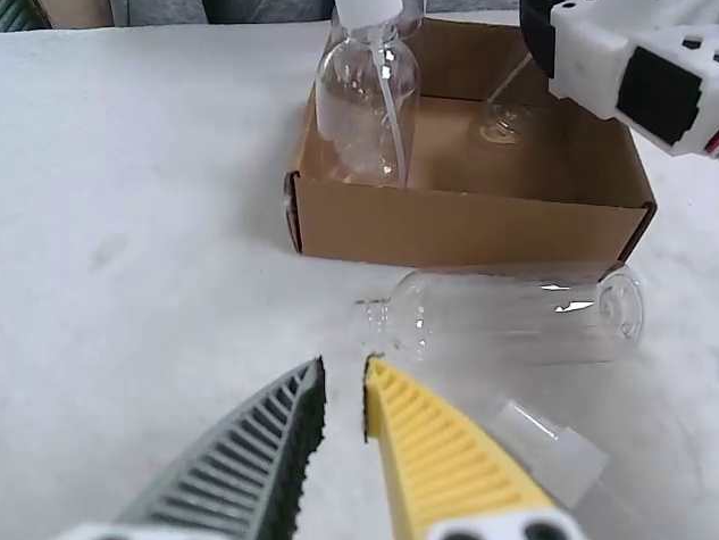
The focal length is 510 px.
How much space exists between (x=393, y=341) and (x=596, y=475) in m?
0.088

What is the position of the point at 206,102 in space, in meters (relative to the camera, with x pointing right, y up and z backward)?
(-0.096, 0.105, -0.323)

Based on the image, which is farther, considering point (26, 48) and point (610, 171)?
point (26, 48)

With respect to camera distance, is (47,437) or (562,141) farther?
(562,141)

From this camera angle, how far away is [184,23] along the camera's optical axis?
406mm

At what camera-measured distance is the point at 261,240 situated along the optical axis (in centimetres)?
24.9

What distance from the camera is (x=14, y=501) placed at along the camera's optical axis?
17.3cm

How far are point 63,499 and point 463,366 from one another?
0.152 meters

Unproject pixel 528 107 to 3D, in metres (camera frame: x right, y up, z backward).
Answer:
(0.106, 0.102, -0.322)

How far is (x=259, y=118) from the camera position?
0.313 metres

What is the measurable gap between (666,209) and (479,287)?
0.387 feet

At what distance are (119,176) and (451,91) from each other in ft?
0.678

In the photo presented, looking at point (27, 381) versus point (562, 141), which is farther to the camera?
point (562, 141)

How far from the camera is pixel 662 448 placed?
0.188 meters

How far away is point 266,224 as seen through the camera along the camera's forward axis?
0.256m

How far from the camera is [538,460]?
184 mm

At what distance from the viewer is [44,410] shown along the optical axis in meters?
0.194

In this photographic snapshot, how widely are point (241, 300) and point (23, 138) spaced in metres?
0.182

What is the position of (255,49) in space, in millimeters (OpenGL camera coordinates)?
(-74, 157, -367)

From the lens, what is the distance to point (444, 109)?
1.055ft

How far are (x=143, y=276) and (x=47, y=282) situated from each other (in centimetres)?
4.2
